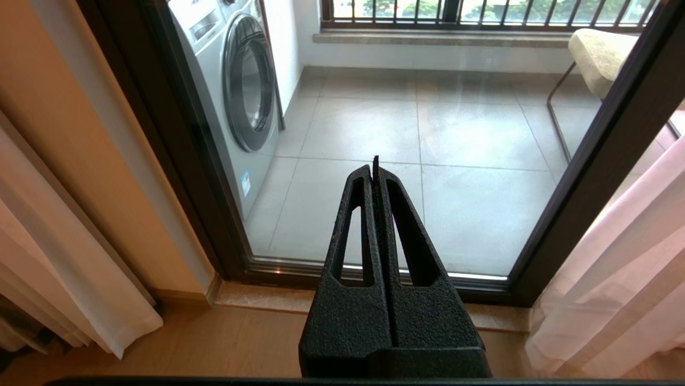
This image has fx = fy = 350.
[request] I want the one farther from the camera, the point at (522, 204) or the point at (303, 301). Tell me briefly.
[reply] The point at (303, 301) is deeper.
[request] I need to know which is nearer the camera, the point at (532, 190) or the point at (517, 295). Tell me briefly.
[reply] The nearer one is the point at (532, 190).
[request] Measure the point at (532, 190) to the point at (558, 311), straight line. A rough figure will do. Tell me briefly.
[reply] Just about 35 cm.
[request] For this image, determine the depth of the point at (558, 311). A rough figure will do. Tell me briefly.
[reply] I'd say 93 cm.
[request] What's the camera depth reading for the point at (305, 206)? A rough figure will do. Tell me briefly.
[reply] It's roughly 104 cm from the lens.
